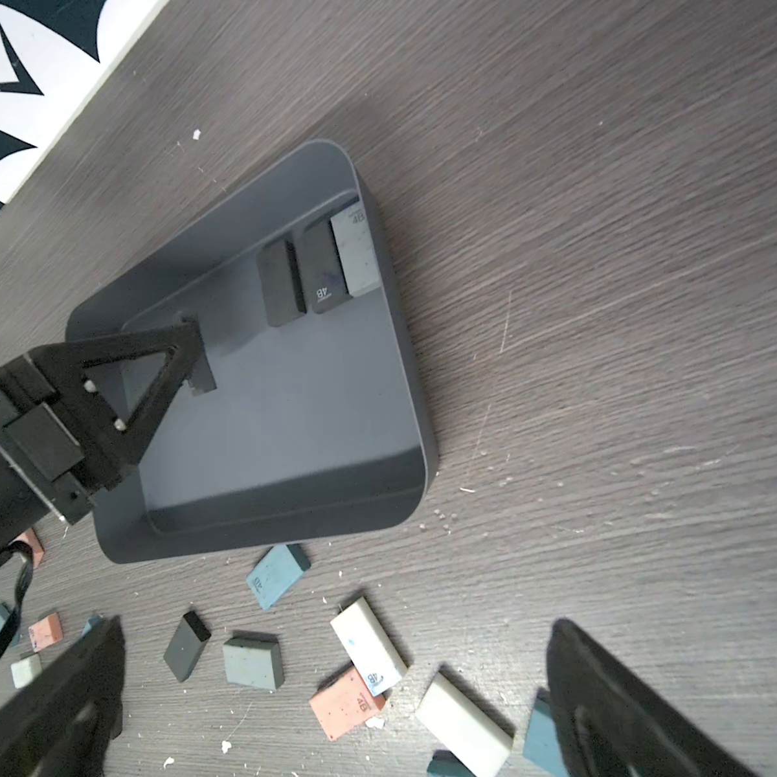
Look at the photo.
[request] Estimate the sideways and vertical offset of the white eraser at <452, 719> from the gripper's line of sight.
[A] 5.6 cm to the left, then 15.5 cm up
[B] 5.6 cm to the right, then 15.5 cm down
[C] 5.6 cm to the left, then 15.5 cm down
[D] 5.6 cm to the right, then 15.5 cm up
[reply] B
[request] left/right distance from the fingertips to the dark grey block eraser at <190, 638>
[A] 11.9 cm to the left
[B] 11.9 cm to the right
[reply] A
[request] What is the depth gap between the gripper fingertips and the white eraser at <452, 719>, along the approach direction only?
[A] 3.3 cm
[B] 1.5 cm
[C] 7.0 cm
[D] 0.7 cm
[reply] C
